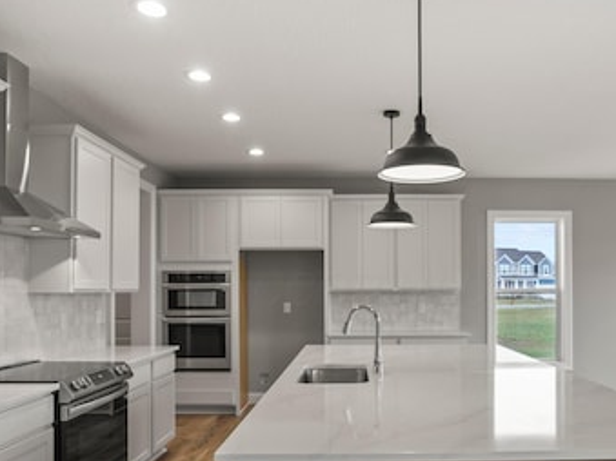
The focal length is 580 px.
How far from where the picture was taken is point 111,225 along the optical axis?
4.34 meters

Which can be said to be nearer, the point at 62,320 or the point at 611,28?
the point at 611,28

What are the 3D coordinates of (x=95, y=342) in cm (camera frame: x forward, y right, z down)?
(462, -162, 88)

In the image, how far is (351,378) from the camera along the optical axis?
313cm

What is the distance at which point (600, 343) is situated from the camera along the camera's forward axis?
6.33m

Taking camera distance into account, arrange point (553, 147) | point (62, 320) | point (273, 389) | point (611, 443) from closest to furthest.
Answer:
point (611, 443)
point (273, 389)
point (62, 320)
point (553, 147)

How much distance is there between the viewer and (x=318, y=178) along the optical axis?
6745 millimetres

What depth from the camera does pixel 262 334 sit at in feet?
21.7

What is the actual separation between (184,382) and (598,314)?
4689mm

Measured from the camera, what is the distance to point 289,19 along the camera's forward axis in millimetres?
2924

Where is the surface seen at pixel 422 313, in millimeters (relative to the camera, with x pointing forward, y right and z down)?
(6369, 1295, 937)

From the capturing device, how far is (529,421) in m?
1.77

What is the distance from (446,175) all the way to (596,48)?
4.37 feet

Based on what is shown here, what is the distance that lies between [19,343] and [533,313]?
17.1 ft

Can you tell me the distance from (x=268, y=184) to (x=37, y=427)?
14.5 ft

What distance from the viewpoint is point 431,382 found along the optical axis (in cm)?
259

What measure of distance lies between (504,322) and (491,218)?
121 cm

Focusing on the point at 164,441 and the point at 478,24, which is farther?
the point at 164,441

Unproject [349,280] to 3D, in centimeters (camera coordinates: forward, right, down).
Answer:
(620, 46, 55)

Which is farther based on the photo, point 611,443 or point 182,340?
point 182,340

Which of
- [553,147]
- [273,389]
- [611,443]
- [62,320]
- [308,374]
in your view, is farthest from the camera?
[553,147]

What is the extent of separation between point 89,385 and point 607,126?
4114 millimetres

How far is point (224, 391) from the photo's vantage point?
599cm
